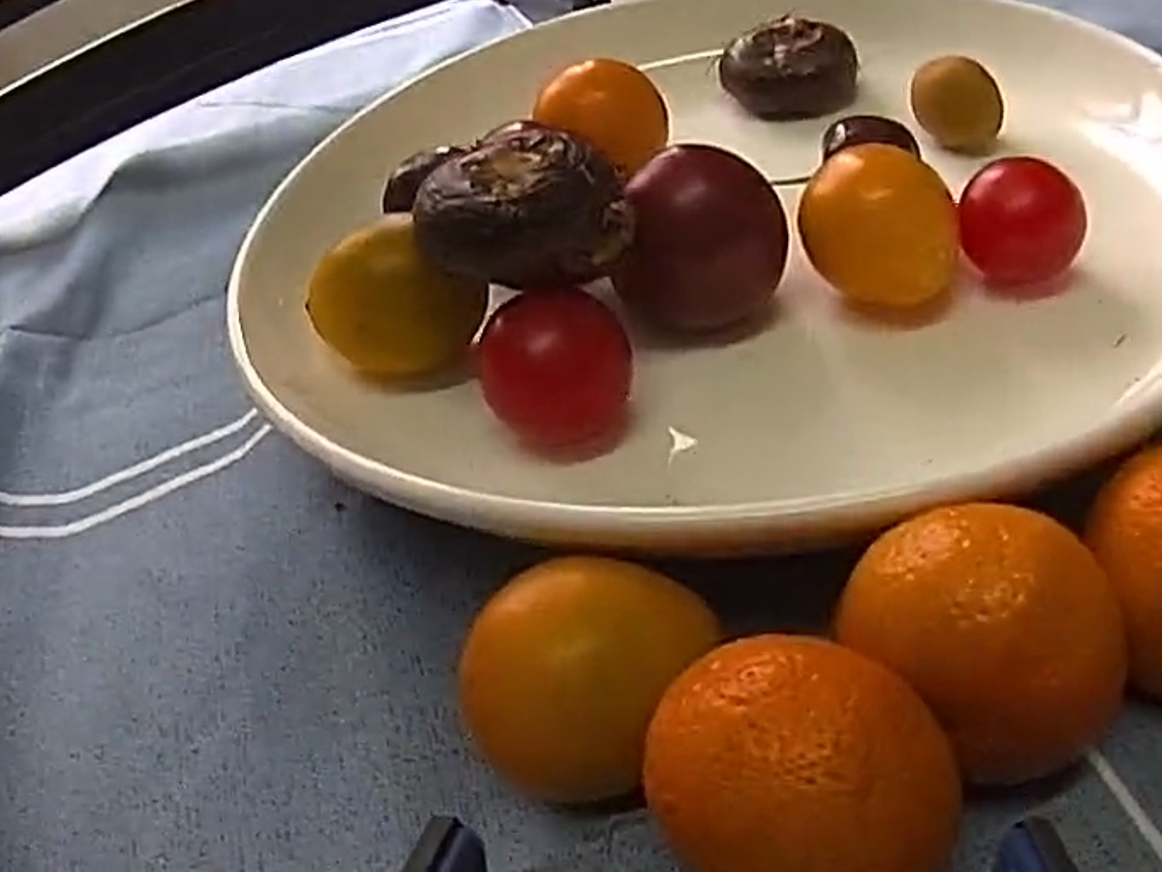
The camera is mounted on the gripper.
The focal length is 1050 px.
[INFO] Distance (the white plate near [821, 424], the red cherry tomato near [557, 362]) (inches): 2.1
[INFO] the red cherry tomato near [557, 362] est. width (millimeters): 30
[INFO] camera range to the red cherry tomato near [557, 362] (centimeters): 19.4
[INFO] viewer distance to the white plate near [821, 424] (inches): 8.2
